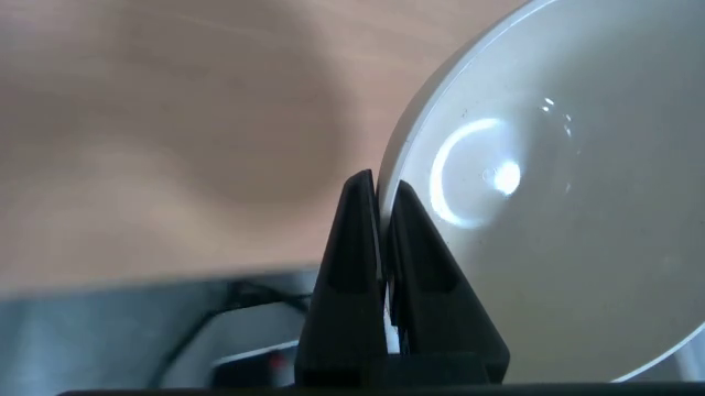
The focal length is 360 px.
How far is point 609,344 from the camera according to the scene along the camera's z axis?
0.172 meters

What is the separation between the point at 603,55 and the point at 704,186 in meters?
0.076

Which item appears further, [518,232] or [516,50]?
[518,232]

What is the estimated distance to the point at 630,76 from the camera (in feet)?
0.502

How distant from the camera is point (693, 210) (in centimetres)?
16.3

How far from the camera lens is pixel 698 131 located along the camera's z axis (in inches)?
6.01

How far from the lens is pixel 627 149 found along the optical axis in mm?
171

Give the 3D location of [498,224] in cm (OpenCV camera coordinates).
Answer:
(8.0, 1.1, 19.7)

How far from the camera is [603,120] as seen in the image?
0.169m

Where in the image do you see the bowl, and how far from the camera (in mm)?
(551, 198), 192 mm

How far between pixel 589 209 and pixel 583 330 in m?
0.062

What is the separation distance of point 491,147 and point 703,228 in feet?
0.327

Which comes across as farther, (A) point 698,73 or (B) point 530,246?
(B) point 530,246

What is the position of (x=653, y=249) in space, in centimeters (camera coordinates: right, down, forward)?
(14.8, 2.1, 17.5)

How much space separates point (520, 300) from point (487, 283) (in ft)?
0.066

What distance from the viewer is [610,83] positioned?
0.157m

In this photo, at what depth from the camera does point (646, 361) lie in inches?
6.41
